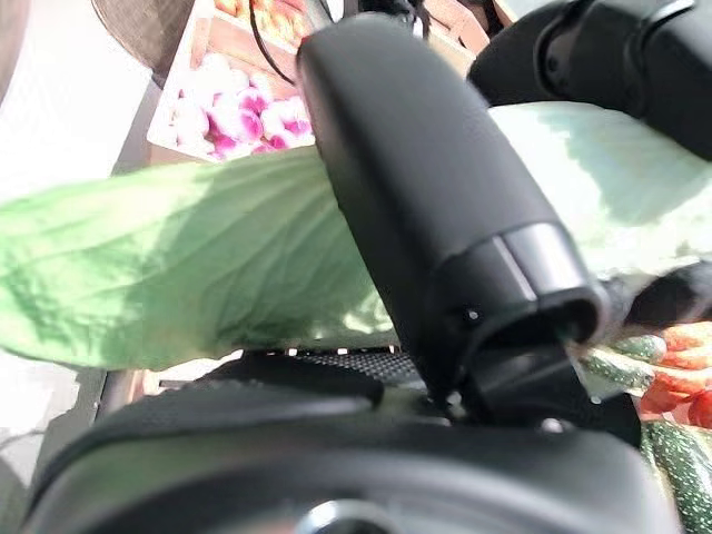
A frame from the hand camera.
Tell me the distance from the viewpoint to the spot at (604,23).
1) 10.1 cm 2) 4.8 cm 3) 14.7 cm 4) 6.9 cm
1
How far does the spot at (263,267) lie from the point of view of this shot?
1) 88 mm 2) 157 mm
1
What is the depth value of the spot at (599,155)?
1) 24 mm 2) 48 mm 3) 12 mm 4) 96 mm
4
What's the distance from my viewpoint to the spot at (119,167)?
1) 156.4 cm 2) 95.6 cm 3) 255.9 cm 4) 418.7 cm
2
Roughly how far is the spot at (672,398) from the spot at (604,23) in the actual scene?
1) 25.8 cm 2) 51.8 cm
2
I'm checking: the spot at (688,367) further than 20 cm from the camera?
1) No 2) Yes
2
